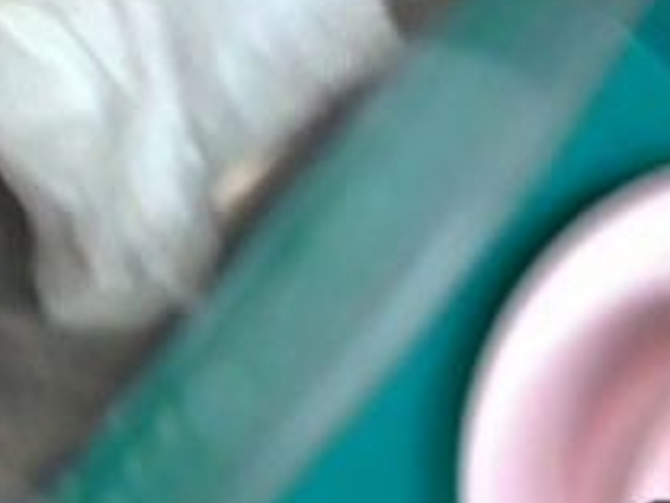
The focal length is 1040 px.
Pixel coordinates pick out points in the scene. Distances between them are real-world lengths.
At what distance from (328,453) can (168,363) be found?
0.189 ft

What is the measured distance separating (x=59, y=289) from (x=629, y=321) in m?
0.177

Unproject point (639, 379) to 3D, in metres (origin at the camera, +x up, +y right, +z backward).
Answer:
(-0.038, 0.090, -0.342)

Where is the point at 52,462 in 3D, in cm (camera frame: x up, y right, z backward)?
(-6.0, -8.1, -29.2)

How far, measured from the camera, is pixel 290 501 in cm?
31.8

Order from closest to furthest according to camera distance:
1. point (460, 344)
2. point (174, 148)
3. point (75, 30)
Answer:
point (75, 30) → point (174, 148) → point (460, 344)

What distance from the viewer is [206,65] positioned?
275mm

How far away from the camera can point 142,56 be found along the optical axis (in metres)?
0.256

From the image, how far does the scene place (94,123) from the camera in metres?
0.250

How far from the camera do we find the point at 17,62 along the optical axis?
0.238 metres

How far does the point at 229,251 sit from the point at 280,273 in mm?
16

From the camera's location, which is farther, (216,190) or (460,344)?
(460,344)

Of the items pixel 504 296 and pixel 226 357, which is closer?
pixel 226 357

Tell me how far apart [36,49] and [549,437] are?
195mm

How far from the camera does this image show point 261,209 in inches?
11.67

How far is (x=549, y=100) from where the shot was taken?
0.220m

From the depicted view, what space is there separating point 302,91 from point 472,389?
0.106 meters

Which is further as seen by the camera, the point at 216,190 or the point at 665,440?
the point at 665,440

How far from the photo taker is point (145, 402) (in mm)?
296

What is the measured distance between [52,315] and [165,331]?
0.034 meters

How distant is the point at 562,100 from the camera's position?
22.0cm

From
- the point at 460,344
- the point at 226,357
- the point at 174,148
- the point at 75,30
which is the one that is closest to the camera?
the point at 75,30

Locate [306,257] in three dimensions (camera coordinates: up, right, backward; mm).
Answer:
(-2, -9, -296)
